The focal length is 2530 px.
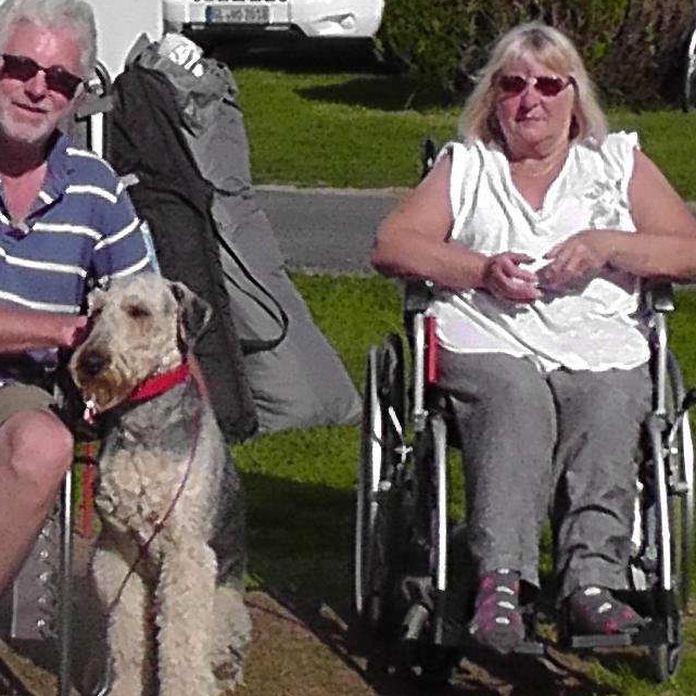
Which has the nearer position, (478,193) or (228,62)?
(478,193)

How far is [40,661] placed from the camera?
526cm

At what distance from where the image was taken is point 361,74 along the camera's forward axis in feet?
58.5

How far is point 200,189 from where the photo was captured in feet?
20.0

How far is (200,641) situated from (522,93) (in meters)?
1.33

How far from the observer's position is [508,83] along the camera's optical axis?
5.23 m

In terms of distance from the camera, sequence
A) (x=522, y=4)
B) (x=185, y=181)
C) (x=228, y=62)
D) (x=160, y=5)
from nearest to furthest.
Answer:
(x=185, y=181) < (x=160, y=5) < (x=522, y=4) < (x=228, y=62)

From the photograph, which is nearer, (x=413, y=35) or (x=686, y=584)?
(x=686, y=584)

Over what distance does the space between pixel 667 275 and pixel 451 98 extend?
10920 millimetres

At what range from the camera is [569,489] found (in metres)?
4.94

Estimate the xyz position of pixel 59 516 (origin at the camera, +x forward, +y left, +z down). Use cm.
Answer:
(480, 55, 32)

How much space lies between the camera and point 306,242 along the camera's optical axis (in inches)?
419

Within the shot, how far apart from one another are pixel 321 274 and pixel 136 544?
16.5ft

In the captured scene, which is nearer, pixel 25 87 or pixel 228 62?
pixel 25 87

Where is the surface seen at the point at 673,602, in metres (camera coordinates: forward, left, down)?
(4.86, -0.62, 0.48)

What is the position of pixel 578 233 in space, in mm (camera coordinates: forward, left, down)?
(5159, -467, -232)

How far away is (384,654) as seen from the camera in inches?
208

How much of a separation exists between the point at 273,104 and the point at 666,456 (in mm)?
11340

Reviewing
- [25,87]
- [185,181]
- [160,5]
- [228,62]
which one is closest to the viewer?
[25,87]

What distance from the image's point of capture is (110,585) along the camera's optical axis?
483 centimetres

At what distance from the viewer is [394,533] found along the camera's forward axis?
523cm

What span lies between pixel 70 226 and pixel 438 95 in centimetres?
1133

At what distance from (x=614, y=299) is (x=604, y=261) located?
4.7 inches
